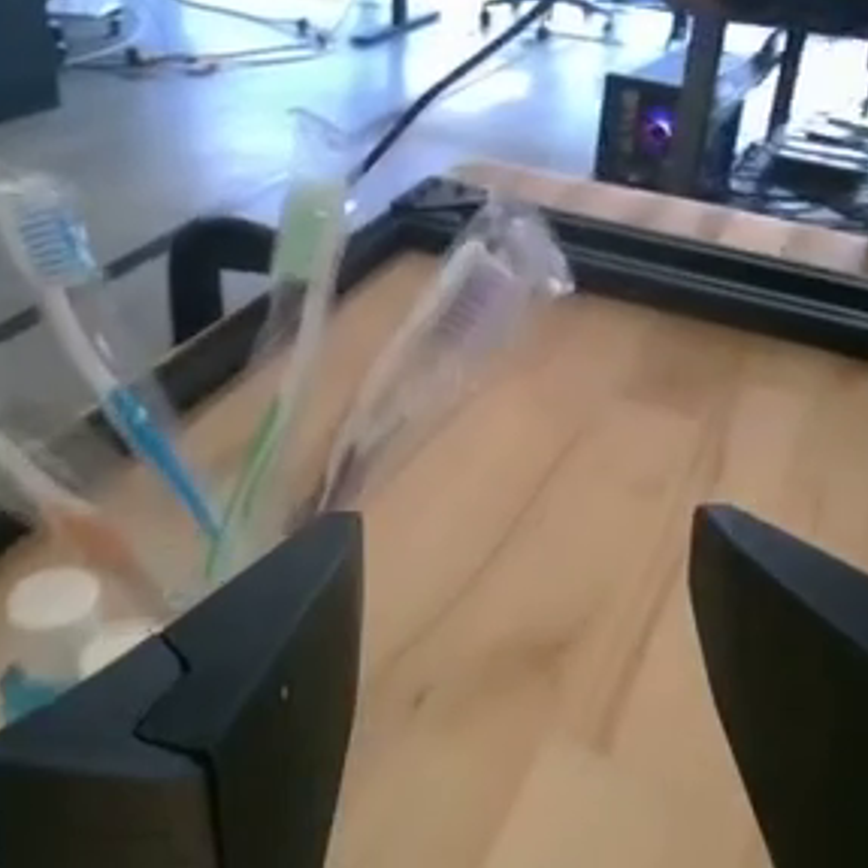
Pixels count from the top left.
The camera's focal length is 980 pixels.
please estimate depth for the toothbrush @ <34, 213>
(in m) Tell me briefly. It's about 0.256 m away.
Estimate how far from the lens the white cap @ <55, 597> is. (in m) Tell me briefly. Approximately 0.245 m.
Please work out how wide the white cap @ <55, 597> is. (in m) Tell me briefly. About 0.021 m.
